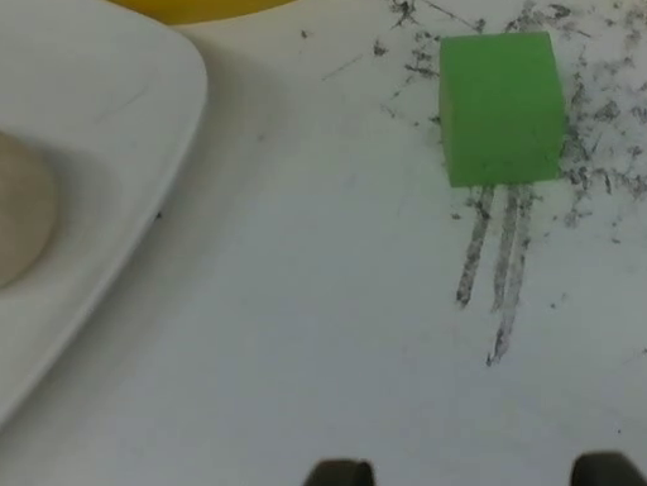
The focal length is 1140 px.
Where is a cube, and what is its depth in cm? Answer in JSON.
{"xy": [503, 115], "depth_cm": 34.1}
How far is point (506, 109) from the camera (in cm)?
34.1
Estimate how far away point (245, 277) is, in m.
0.35
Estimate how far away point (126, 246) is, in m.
0.33
